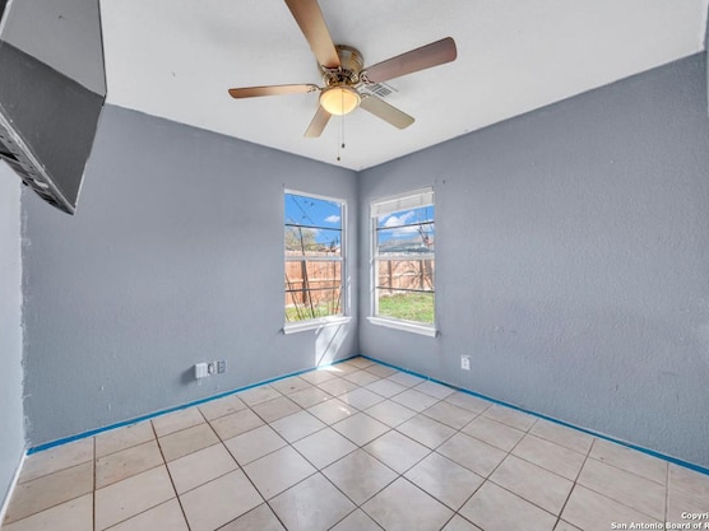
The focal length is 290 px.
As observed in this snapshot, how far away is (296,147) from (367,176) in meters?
1.09

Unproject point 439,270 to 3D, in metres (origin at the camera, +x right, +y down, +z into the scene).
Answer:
(0.89, 0.05, 3.19)

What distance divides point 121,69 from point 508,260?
127 inches

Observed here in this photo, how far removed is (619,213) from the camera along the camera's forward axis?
2154 millimetres

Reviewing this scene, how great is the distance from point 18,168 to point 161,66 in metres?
1.36

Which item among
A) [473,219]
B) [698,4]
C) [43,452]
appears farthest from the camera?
[473,219]

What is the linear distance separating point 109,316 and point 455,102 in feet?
10.5

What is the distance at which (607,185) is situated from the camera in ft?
7.20

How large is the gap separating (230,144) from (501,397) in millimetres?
3485

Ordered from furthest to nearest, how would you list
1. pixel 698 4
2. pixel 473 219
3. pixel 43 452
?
pixel 473 219
pixel 43 452
pixel 698 4

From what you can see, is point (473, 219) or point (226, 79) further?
point (473, 219)

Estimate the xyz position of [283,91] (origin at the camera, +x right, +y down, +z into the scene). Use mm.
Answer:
(-427, -1038, 1730)

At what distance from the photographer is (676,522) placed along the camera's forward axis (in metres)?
1.53

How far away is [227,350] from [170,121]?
2141 millimetres

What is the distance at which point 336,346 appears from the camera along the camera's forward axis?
12.3 ft

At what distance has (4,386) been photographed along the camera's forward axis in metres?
1.49

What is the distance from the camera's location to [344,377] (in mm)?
3299

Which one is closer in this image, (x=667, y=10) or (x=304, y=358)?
(x=667, y=10)

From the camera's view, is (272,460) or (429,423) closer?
(272,460)

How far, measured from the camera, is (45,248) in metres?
1.96

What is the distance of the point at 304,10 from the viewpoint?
119cm

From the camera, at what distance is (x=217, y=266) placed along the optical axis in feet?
9.03

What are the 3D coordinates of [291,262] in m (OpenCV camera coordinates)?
(-0.75, -0.03, 3.41)
